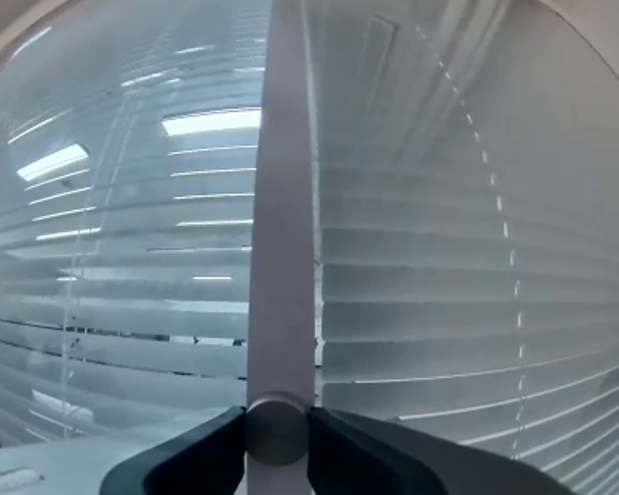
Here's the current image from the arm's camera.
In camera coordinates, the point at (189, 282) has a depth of 14.1 centimeters.
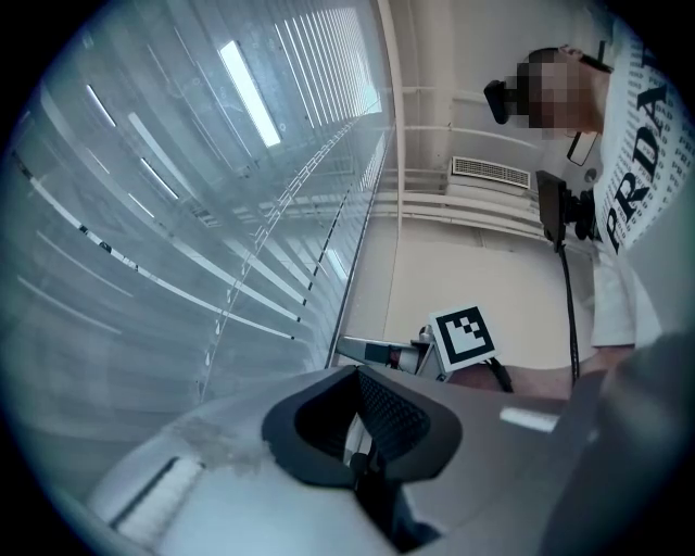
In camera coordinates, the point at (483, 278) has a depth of 156.7 centimeters.
